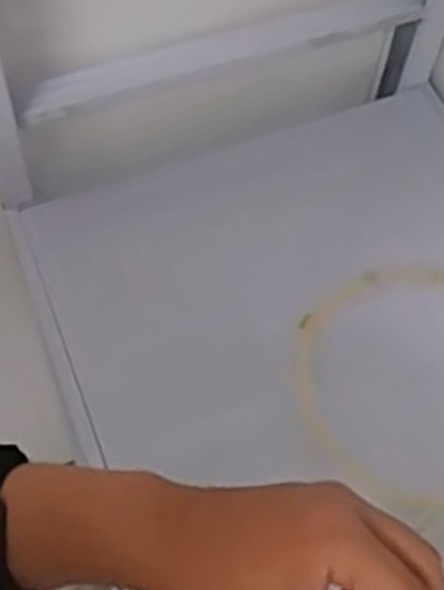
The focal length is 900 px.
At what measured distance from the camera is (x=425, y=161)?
83.3 centimetres

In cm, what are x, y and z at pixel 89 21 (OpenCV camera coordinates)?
(-10.3, -21.1, 67.4)

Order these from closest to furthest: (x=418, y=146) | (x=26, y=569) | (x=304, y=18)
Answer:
(x=26, y=569) → (x=304, y=18) → (x=418, y=146)

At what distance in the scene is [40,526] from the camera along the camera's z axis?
41.9 cm

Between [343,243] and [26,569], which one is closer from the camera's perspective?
[26,569]

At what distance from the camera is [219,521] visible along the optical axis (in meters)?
0.419

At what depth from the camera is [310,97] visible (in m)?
0.833

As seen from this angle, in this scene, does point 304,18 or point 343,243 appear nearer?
point 304,18

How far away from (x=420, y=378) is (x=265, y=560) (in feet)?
1.317

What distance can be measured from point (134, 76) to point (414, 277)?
0.279 meters

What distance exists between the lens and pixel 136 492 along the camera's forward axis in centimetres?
43.6

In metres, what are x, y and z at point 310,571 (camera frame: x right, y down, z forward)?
(0.038, 0.116, 0.398)

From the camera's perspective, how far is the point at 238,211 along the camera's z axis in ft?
2.866

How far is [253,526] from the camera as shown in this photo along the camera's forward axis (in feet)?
1.359

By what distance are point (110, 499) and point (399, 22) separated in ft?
1.661

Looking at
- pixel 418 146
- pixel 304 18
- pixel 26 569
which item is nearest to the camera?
pixel 26 569

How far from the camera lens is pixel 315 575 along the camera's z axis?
0.399m

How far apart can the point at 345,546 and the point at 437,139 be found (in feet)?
1.693

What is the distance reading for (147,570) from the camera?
41.2cm

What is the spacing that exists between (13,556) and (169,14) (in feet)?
1.439

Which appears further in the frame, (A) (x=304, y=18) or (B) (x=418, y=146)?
(B) (x=418, y=146)

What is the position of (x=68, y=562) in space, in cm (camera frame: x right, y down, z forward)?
(-6.9, 11.9, 42.0)

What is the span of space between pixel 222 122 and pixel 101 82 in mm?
170
